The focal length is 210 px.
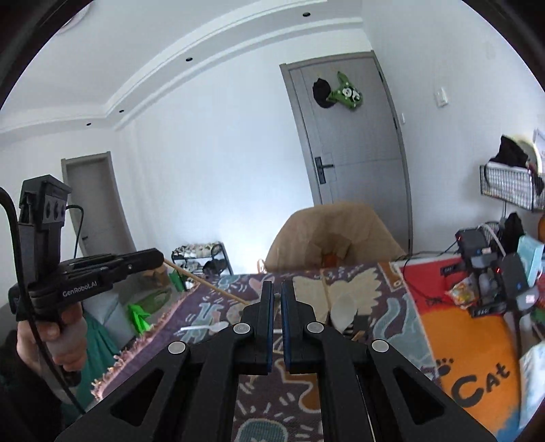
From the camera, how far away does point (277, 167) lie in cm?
179.9

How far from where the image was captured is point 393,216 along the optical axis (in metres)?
1.667

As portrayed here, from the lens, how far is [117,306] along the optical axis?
1290mm

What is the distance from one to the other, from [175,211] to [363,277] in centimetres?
224.9

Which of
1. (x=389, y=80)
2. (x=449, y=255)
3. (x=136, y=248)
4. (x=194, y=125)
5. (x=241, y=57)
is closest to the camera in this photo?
(x=449, y=255)

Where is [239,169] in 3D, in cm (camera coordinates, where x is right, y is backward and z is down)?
(-33.6, -189.1, -60.5)

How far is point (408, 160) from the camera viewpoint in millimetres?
1407

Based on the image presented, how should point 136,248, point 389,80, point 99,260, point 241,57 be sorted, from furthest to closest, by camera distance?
point 136,248
point 241,57
point 389,80
point 99,260

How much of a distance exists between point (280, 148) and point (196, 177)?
93.1 centimetres

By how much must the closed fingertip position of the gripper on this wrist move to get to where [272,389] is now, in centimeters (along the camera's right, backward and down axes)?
(-0.7, -16.5, 23.5)

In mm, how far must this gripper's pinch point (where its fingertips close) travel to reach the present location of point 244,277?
639

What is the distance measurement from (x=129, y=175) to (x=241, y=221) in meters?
1.796

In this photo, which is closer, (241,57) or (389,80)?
(389,80)

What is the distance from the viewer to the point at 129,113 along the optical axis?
1.870 m

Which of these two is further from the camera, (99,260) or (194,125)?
(194,125)

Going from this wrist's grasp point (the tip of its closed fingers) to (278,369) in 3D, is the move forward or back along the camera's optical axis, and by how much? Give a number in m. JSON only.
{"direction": "forward", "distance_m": 0.208}

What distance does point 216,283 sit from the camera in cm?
75.2

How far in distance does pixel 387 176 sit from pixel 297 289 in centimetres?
147.3

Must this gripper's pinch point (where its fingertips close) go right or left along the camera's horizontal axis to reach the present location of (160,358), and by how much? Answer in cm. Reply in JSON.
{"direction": "left", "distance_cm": 4.2}

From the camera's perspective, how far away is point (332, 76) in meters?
1.373

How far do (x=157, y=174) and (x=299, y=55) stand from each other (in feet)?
6.628

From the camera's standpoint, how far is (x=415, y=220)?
1.508 m

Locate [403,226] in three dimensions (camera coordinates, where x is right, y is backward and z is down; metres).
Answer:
(1.166, -1.671, -0.065)

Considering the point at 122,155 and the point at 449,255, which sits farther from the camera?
the point at 122,155

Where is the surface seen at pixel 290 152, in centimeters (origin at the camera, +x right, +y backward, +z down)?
(12.7, -172.1, -71.1)

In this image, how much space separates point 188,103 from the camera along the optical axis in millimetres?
1769

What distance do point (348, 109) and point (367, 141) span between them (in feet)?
1.038
